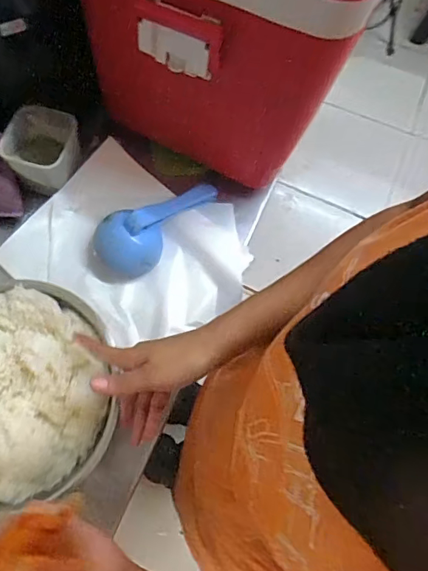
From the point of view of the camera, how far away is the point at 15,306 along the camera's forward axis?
48.8cm

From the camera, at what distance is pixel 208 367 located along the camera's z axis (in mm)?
405

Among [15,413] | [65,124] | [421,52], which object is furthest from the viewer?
[421,52]

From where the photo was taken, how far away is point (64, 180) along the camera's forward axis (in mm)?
596

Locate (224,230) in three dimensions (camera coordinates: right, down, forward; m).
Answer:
(0.008, -0.083, 0.645)

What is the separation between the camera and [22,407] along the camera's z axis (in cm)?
47.7

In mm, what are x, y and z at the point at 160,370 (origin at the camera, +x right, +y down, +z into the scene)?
(-52, 71, 409)

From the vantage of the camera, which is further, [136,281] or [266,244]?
[266,244]

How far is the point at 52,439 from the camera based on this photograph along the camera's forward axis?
47.6cm

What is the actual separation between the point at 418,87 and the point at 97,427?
185.1 centimetres

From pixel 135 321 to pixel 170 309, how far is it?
5.0 centimetres

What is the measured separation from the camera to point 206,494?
0.426 m

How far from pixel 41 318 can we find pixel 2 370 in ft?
0.219

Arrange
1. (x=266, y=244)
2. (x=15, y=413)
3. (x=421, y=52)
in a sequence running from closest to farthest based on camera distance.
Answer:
(x=15, y=413) → (x=266, y=244) → (x=421, y=52)

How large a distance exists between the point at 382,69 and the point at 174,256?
1539 mm

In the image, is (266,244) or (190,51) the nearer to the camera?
(190,51)

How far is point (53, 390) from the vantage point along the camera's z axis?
0.477 m

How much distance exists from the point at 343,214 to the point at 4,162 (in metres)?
1.175

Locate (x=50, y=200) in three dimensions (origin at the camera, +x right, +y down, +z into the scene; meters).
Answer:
(-0.234, -0.121, 0.597)

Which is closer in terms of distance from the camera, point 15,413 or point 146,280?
point 15,413

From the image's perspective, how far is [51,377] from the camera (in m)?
0.478

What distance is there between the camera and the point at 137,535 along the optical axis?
3.900 ft

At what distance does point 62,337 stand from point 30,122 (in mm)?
311
